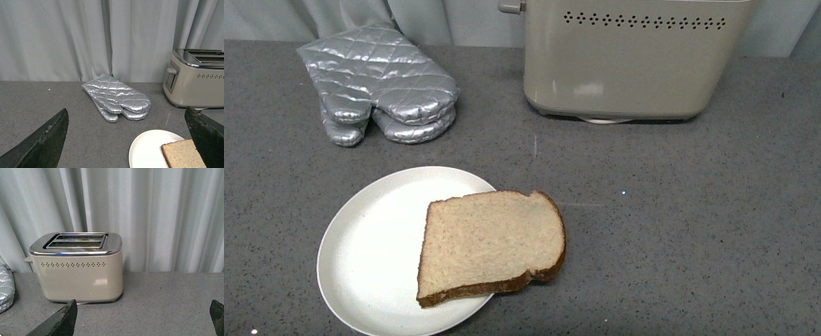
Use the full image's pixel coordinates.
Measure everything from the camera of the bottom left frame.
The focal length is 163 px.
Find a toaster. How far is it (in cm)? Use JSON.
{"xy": [78, 270], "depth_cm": 43.2}
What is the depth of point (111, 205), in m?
0.58
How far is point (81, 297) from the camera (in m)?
0.48
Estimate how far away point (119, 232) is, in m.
0.63
